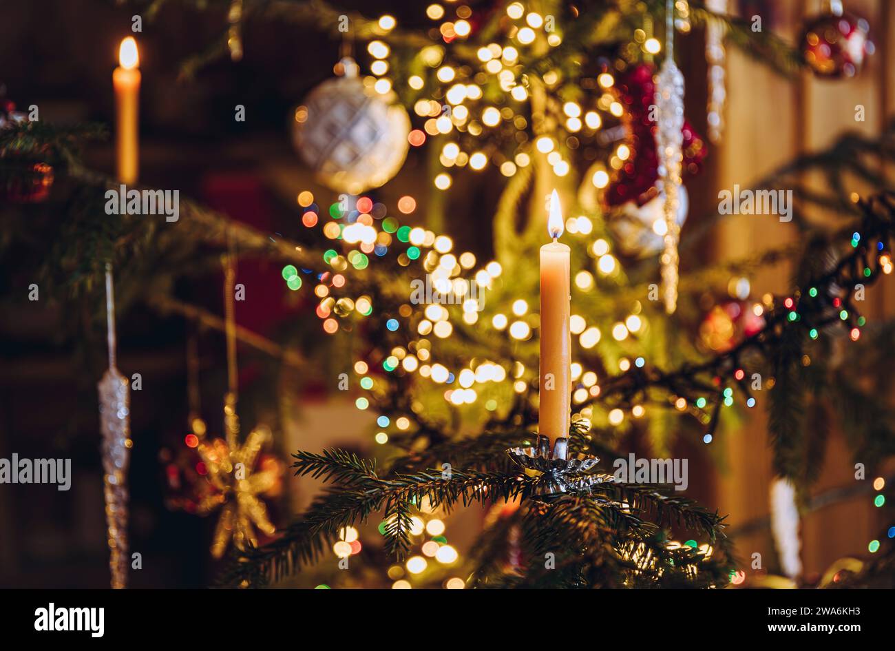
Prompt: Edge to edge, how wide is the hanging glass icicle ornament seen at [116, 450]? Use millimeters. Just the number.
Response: 13

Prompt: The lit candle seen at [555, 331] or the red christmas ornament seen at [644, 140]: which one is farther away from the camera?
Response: red christmas ornament

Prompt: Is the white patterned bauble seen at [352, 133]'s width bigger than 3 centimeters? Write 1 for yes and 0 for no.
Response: 1

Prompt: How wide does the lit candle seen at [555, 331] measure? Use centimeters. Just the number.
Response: 1.1

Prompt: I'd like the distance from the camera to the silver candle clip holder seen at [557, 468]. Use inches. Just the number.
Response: 18.1

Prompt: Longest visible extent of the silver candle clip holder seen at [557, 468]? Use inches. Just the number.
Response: 1.6

